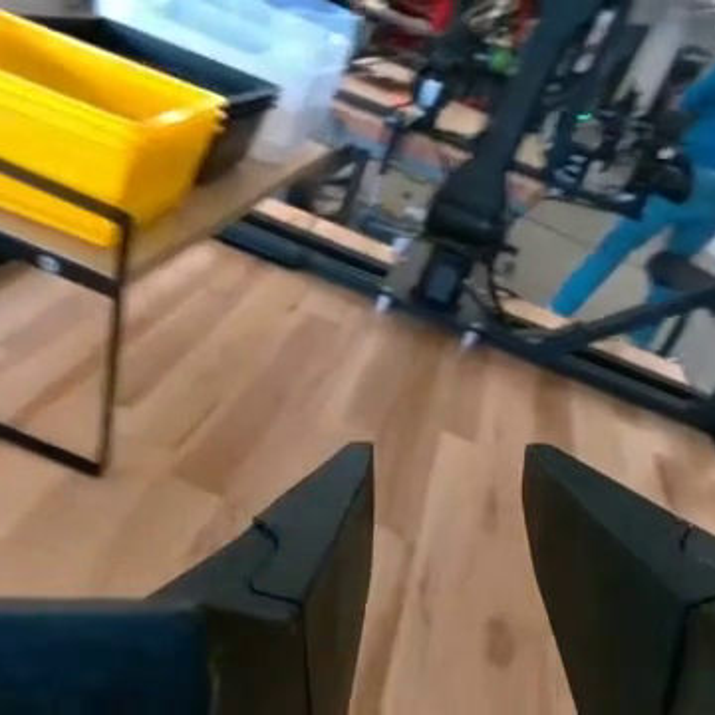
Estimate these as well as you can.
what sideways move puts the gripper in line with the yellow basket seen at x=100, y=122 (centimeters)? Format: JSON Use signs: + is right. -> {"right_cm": -15.0}
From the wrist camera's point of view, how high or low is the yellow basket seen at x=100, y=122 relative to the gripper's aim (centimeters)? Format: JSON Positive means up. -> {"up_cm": 5.9}
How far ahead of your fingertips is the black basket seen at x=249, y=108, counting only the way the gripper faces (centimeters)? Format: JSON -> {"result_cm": 41.6}
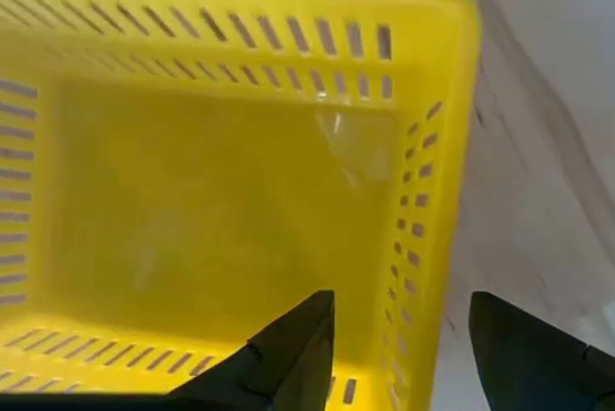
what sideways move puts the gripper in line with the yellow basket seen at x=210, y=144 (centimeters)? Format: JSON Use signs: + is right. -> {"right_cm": -6.8}
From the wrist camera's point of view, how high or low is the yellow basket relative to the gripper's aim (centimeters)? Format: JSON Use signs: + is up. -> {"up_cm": 3.6}
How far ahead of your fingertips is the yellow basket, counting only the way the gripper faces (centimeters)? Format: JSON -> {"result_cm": 5.7}
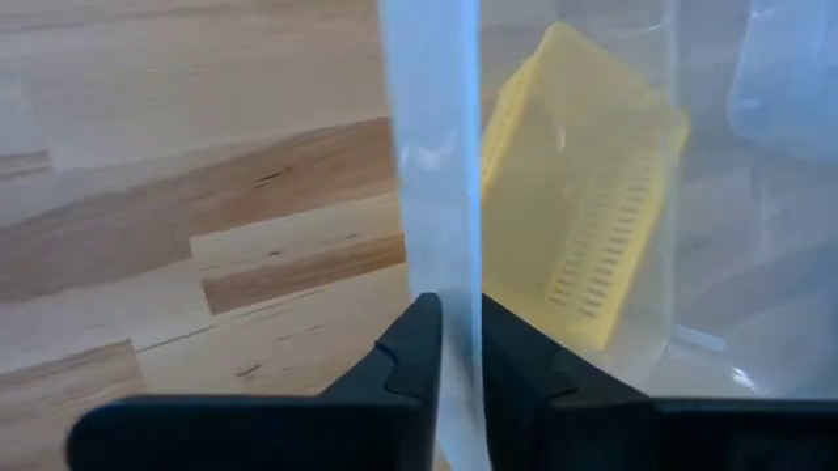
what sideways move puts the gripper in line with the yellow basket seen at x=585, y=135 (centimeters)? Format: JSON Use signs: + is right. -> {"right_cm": 10.3}
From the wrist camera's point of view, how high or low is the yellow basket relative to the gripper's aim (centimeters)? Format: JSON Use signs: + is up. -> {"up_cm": 2.3}
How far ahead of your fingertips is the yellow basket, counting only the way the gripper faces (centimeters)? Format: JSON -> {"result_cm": 20.5}
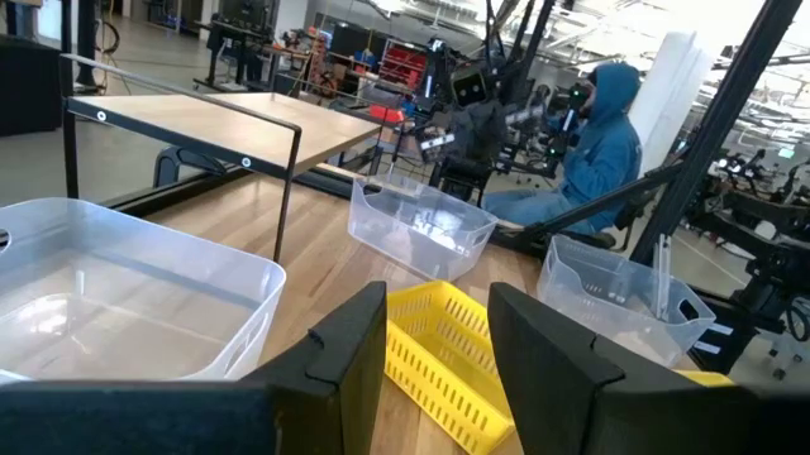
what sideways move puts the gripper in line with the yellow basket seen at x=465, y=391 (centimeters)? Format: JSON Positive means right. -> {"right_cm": 3.0}
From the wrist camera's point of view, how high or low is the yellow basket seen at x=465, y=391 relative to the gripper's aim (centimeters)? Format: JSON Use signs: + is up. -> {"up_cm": -15.1}
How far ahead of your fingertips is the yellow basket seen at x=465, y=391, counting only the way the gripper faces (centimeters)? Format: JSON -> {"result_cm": 13.8}
